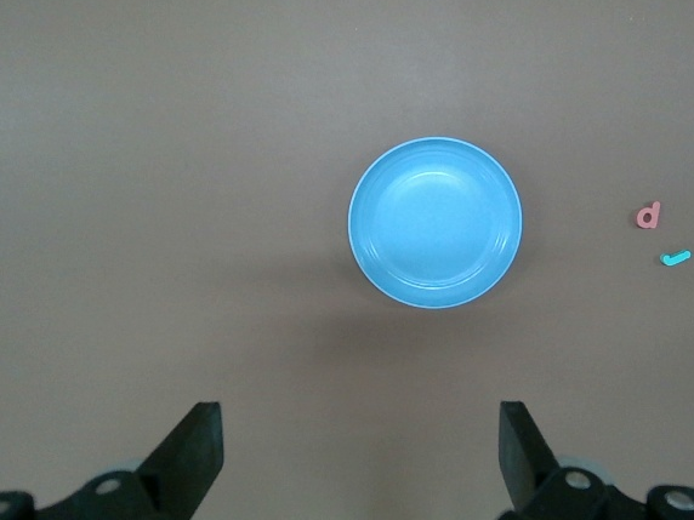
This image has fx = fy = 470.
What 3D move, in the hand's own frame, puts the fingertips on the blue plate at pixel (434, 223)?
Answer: Right 6.0 centimetres, then up 4.0 centimetres, then forward 39.4 centimetres.
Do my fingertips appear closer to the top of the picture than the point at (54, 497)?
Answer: Yes.
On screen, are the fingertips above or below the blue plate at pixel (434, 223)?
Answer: Below.
